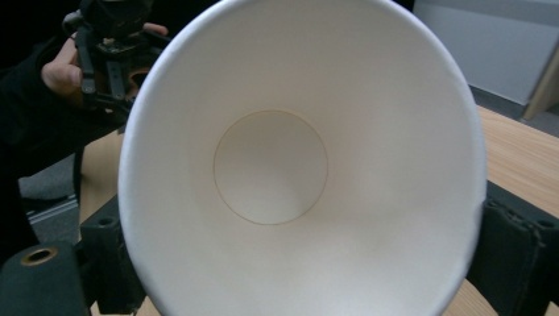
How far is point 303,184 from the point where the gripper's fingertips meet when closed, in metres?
0.019

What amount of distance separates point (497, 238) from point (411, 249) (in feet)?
0.072

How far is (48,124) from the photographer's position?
32.2 cm

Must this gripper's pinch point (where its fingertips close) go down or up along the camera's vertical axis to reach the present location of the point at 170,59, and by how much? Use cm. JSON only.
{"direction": "up", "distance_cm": 2.9}

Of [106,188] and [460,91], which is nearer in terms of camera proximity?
[460,91]

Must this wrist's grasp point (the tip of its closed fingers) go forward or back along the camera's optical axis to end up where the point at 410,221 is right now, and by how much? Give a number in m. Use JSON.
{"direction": "back", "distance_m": 0.027}

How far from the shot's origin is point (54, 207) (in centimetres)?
123.0

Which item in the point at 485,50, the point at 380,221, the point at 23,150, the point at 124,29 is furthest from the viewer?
the point at 485,50

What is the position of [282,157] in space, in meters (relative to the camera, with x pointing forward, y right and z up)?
(0.129, 0.002, 0.000)

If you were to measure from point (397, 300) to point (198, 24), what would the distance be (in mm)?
86

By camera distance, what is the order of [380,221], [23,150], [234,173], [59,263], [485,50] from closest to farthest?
[59,263], [380,221], [234,173], [23,150], [485,50]

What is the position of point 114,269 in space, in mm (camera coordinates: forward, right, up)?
(62, -36, -24)

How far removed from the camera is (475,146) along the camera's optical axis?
7.2 centimetres

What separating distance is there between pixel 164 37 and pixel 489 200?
0.317m

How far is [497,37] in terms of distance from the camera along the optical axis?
137.5 centimetres

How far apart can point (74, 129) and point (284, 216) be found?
32.0 cm

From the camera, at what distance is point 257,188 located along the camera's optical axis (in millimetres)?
127

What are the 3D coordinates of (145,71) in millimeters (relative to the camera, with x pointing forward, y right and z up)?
(291, -136, 88)

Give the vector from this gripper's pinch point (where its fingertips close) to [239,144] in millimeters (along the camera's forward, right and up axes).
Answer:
(11, -26, 12)

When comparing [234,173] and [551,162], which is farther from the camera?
[551,162]

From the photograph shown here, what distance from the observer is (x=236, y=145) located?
4.82 inches

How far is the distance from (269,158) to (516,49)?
1.706 meters

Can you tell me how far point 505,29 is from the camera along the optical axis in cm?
133.2

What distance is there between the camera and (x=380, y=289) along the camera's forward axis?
0.269 ft

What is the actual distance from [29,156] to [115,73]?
20.0 cm

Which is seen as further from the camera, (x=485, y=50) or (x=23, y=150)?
(x=485, y=50)

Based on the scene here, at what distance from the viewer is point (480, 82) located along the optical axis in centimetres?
153.2
